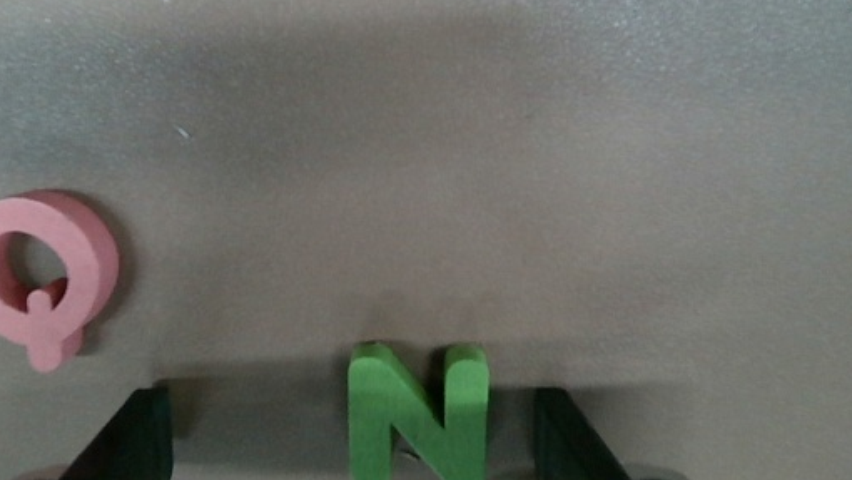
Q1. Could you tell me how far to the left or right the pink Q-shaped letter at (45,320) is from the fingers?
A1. left: 6.4 cm

